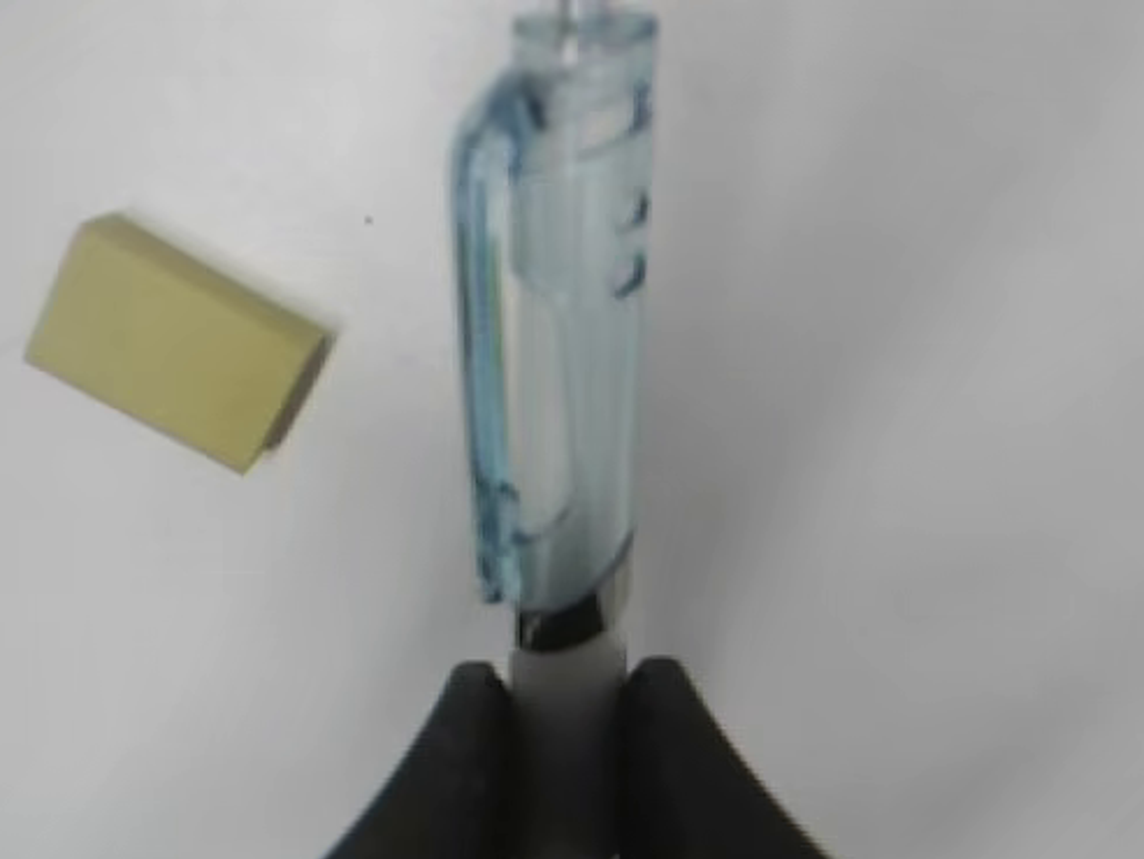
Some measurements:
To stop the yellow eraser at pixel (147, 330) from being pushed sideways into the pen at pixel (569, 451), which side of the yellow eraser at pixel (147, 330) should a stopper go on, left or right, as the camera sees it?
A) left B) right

B

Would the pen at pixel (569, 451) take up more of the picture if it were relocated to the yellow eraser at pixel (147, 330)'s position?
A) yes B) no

B

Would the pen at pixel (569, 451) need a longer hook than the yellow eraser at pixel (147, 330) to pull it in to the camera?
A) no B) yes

A

